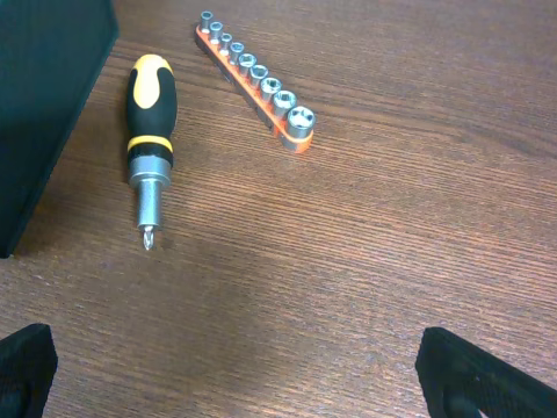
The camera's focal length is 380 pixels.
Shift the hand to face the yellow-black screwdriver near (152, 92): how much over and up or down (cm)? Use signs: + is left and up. [4.7, 4.3]
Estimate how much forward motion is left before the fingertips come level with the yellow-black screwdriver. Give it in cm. 14.3
